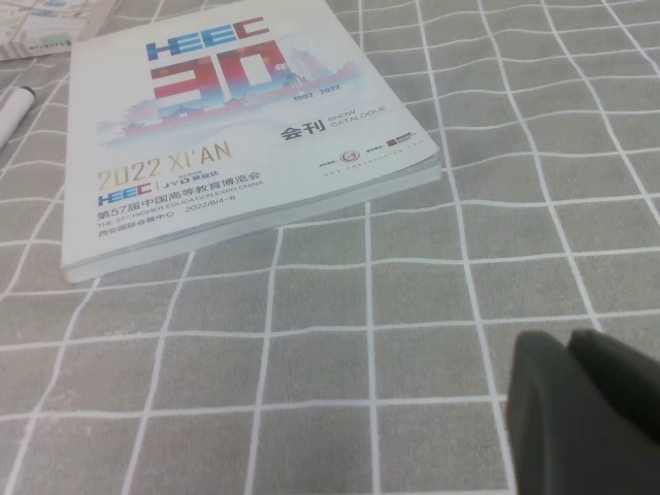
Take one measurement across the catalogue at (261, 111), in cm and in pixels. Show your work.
True size ≈ 21.0 cm
Endpoints: (66, 166), (383, 78)
Size in pixels = √((383 - 66)² + (166 - 78)²) = 329 px
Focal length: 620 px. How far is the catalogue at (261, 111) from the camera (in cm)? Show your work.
Distance from the camera = focal length × true size / size in pixels = 620 × 21.0 / 329 = 39.6 cm
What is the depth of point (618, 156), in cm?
34.1
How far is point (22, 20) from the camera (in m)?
0.559
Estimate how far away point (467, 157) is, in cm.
36.0
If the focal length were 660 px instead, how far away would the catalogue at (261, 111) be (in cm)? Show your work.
Distance from the camera = focal length × true size / size in pixels = 660 × 21.0 / 329 = 42.1 cm
